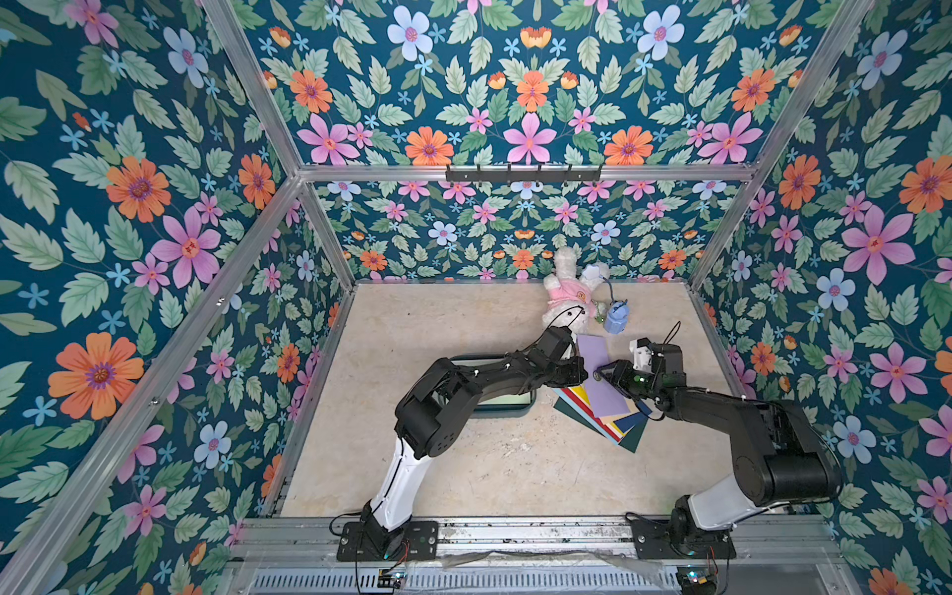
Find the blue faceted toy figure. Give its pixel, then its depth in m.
(618, 312), 1.030 m
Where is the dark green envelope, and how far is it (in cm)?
(630, 443), 88.7 cm
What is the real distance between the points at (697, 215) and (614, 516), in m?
0.85
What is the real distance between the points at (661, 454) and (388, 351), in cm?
77.1
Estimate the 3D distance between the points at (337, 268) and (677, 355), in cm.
103.1
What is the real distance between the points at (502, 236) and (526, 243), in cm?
8.2
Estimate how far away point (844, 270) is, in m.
0.73
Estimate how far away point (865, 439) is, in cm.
68.8
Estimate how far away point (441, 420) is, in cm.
53.8
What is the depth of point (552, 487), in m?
0.82
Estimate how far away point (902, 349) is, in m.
0.63
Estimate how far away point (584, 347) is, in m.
1.06
